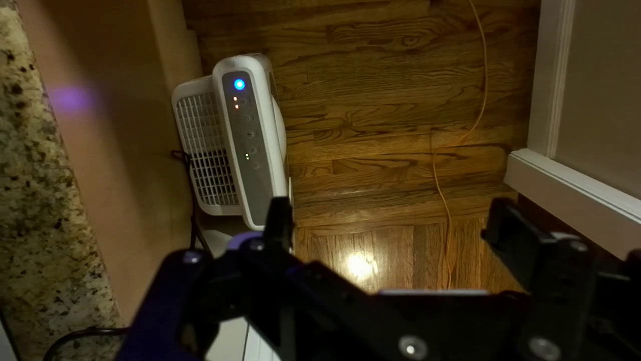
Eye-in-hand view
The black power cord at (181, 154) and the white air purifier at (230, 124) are 7.2 in apart.
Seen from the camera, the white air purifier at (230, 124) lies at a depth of 32.0 in.
